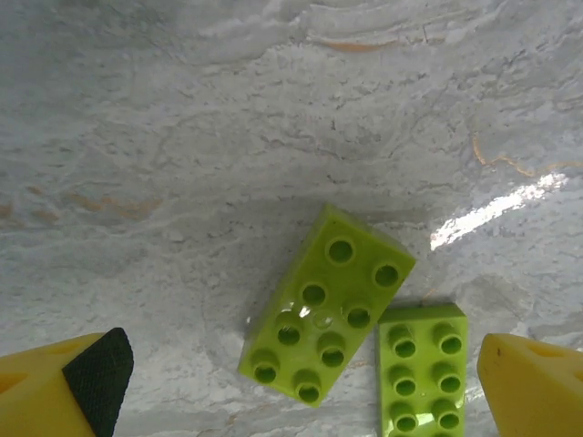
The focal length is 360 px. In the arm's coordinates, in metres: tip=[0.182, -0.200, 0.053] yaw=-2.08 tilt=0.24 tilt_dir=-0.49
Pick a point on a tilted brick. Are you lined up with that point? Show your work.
Tilted brick: pixel (328, 305)
Going straight down, the gripper lands at: (301, 314)
Offset right in the image ≈ 0.009 m
Offset up in the image ≈ 0.003 m
Image right, in the arm's axes = (cos(yaw), sin(yaw)) = (cos(-2.08), sin(-2.08)) = (-0.487, -0.873)
Image up, in the arm's axes = (-sin(yaw), cos(yaw)) = (0.873, -0.487)
Move = offset right · image right + offset up · image up = 0.009 · (-0.487, -0.873) + 0.003 · (0.873, -0.487) = (-0.002, -0.009) m
Target = tip + move = (0.182, -0.200) + (-0.002, -0.009) = (0.180, -0.209) m
Length of the move = √((-0.002)² + (-0.009)²) = 0.009 m
Lined up (within 0.02 m)? 0.009 < 0.02, so yes
